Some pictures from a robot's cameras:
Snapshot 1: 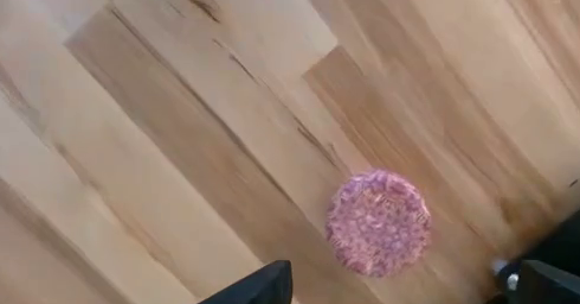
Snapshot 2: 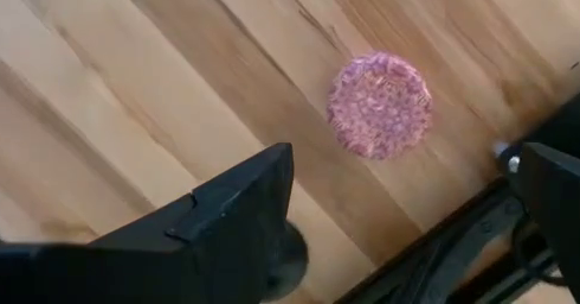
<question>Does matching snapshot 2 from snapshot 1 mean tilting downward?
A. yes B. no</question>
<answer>A</answer>
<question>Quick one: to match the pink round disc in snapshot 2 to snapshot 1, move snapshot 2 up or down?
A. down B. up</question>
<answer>A</answer>
